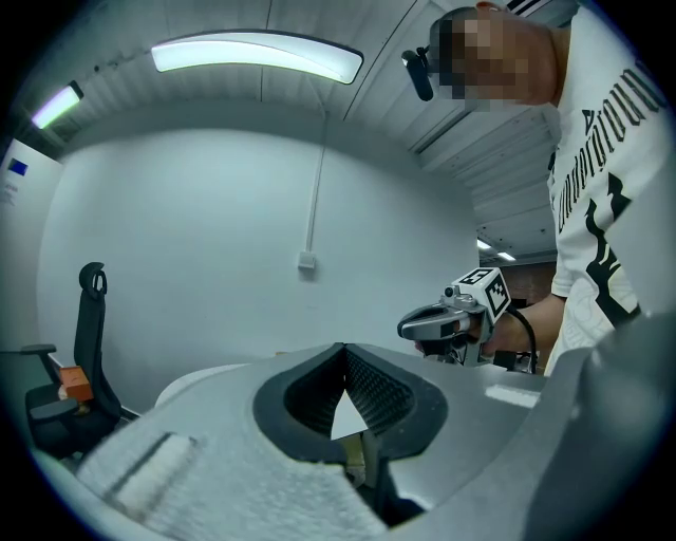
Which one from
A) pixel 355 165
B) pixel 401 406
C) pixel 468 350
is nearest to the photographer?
pixel 401 406

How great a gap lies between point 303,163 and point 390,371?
47.71 inches

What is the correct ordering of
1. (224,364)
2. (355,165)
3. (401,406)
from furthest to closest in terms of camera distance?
(355,165) > (224,364) > (401,406)

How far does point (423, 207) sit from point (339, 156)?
0.846 m

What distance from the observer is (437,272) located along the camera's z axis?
1288 mm

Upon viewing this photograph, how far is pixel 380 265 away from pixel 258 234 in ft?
2.646

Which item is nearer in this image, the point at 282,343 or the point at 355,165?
the point at 282,343

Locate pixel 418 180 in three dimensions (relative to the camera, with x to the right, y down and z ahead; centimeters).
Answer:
(76.2, -84.6, 132.7)

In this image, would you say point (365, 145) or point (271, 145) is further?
point (365, 145)

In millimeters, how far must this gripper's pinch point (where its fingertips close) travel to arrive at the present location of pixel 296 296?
818

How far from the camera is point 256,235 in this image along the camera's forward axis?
2.742 ft

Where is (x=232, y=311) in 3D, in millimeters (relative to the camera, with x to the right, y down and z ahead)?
(-578, 235, 757)

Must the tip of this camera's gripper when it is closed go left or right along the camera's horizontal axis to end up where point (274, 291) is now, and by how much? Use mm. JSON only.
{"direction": "left", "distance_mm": 370}

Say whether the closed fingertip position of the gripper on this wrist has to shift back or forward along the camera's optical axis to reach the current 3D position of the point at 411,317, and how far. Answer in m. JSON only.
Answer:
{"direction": "forward", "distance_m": 0.144}

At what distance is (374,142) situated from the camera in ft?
3.920

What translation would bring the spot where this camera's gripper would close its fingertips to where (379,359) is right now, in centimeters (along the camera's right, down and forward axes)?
(1.4, -0.4, -3.2)

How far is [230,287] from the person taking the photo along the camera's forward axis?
0.765 meters

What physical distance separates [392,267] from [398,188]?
0.689 m

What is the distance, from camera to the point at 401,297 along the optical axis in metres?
1.124

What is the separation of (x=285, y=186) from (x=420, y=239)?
1.111 meters

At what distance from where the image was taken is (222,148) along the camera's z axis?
2.579 feet

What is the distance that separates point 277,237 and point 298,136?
2.640 feet

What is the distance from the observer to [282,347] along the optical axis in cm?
82.4

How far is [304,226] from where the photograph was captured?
93.2 centimetres

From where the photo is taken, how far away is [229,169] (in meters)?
0.802

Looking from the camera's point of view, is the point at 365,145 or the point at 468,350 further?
the point at 365,145

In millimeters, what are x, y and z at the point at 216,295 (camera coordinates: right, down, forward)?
(-671, 149, 735)
